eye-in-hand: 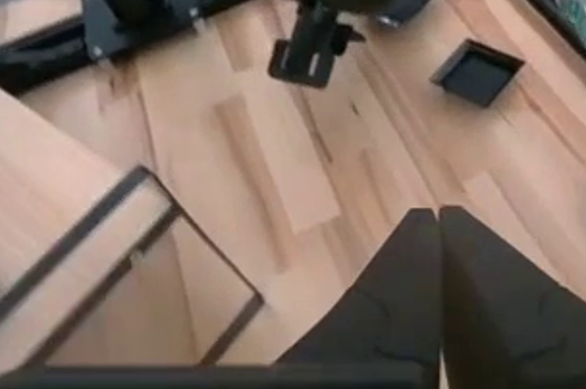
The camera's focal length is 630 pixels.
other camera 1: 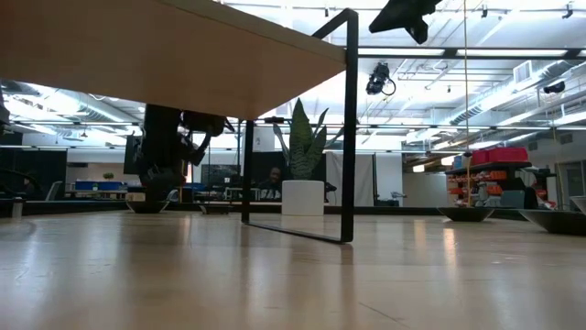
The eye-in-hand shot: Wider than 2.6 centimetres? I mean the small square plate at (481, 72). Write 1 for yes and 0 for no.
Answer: 1
